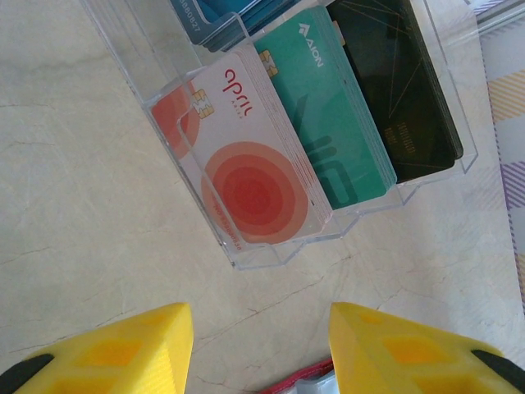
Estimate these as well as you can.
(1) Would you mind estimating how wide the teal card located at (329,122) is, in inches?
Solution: roughly 1.3 inches
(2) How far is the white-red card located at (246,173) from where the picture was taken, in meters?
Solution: Maybe 0.152 meters.
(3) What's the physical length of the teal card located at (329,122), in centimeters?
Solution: I'd put the teal card located at (329,122) at 8.5 centimeters.
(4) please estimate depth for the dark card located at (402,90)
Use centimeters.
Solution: 14.1 centimeters or so.
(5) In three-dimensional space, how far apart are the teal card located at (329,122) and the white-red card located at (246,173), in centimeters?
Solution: approx 4.4 centimeters
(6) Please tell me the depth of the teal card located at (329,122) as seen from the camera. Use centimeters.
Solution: I'd estimate 14.2 centimeters.
